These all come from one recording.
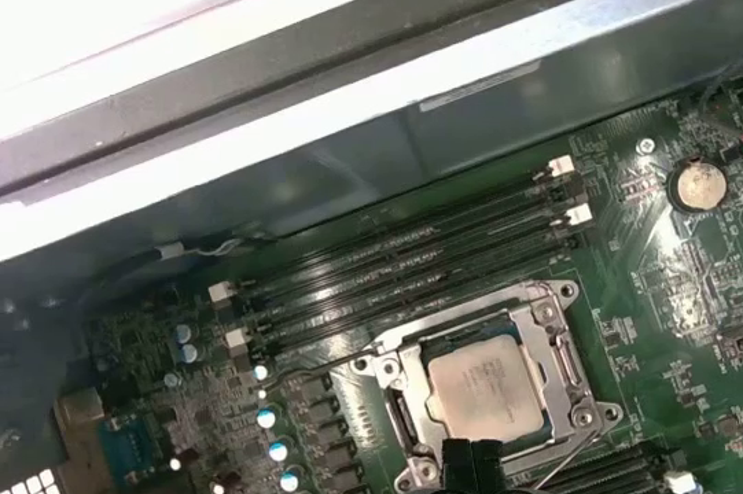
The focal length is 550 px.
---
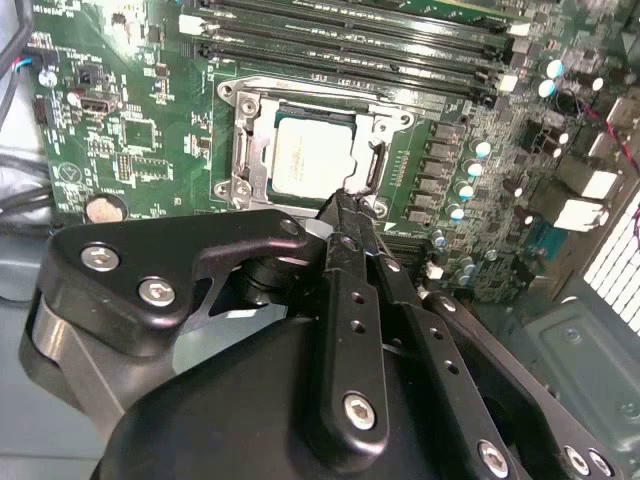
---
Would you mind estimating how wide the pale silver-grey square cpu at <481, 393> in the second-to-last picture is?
Something like 4.0 cm.
